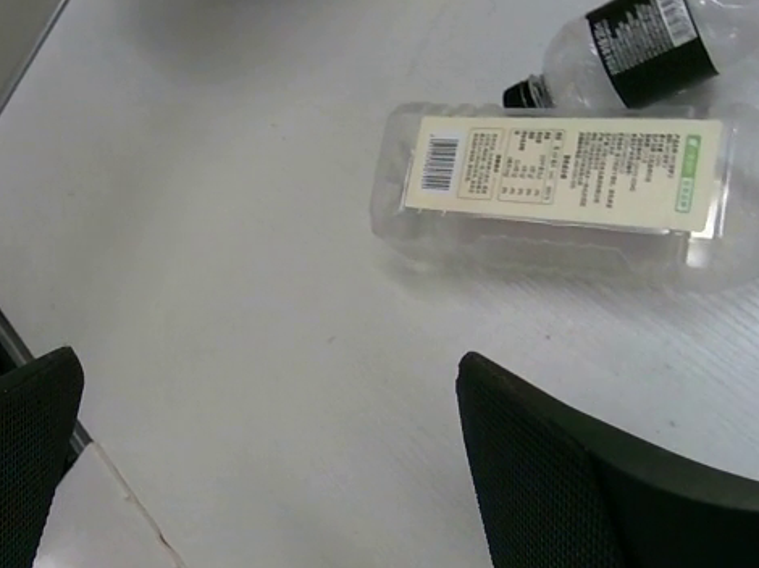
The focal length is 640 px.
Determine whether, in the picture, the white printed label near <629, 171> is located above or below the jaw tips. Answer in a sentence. The white printed label near <629, 171> appears above the jaw tips in the picture.
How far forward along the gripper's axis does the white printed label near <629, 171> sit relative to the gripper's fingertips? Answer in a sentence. In the pointing direction, the distance still to close between the jaws and the white printed label near <629, 171> is 144 millimeters.
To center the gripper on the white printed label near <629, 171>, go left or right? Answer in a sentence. To center on the white printed label near <629, 171>, the arm must translate right.
